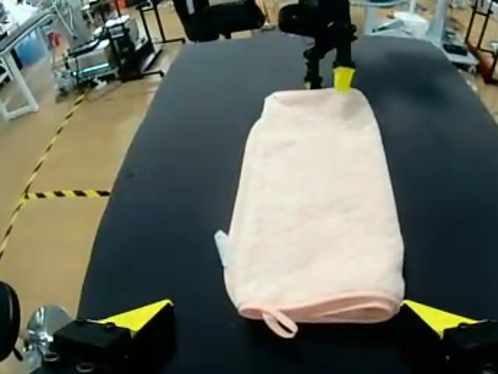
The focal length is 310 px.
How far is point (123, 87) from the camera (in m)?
1.908
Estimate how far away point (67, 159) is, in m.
1.503
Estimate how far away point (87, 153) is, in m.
1.516
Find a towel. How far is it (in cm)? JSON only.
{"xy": [313, 250], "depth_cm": 30.4}
